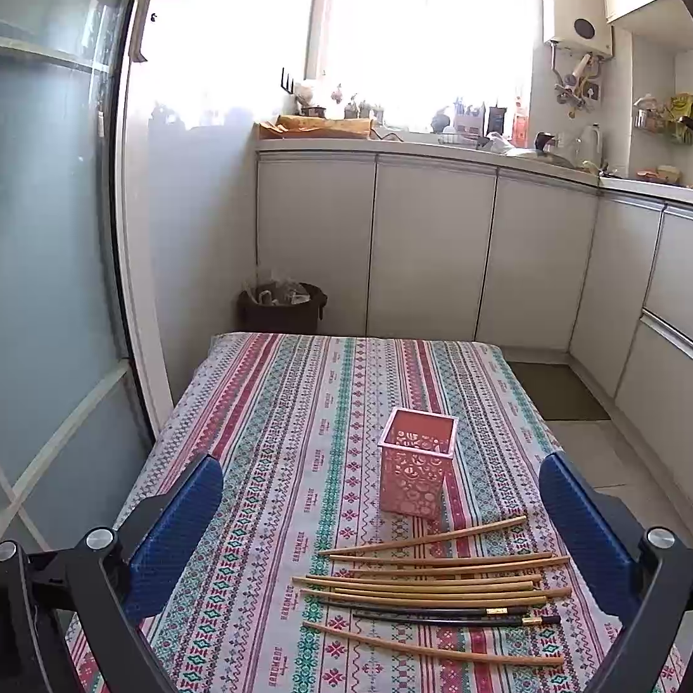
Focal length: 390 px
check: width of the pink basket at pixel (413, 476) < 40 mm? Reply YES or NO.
NO
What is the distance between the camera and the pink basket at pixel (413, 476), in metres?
0.390
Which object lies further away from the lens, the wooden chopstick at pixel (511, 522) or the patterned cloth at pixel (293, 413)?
patterned cloth
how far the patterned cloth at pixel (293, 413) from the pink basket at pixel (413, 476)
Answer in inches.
9.9
